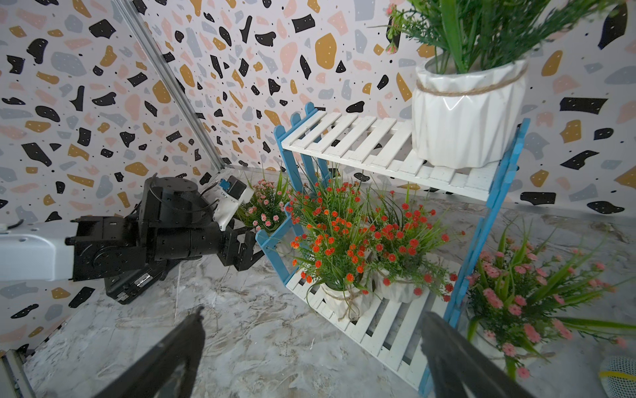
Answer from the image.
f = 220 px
In this camera frame, the fingers aim at the pot at pixel column 467, row 106 once they move up.
The pot at pixel column 467, row 106 lies ahead of the gripper tips, along the gripper axis, by 13 cm.
To grasp the pot at pixel column 467, row 106, the jaws have to slide right.
